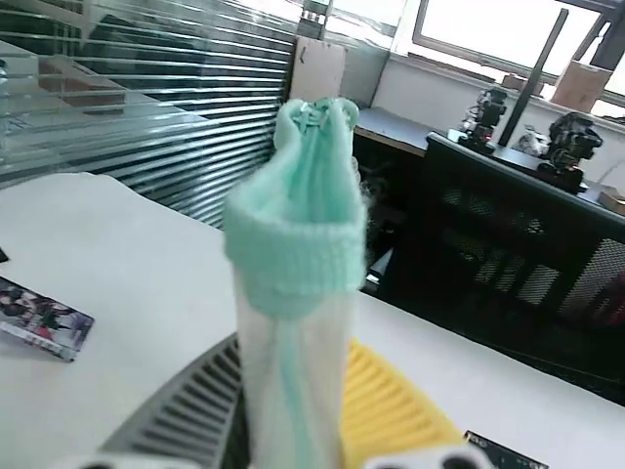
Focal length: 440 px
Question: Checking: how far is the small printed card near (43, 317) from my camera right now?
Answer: About 34.6 cm.

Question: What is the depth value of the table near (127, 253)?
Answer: That's 47.7 cm.

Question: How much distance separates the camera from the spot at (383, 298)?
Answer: Depth: 72.0 cm.

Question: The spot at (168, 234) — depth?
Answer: I'd say 53.4 cm.

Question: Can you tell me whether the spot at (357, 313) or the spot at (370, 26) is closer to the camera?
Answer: Pretty sure it's the spot at (357, 313).

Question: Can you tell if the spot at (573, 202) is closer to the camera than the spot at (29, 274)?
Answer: Nope.

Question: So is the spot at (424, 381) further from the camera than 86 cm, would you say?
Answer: Nope.

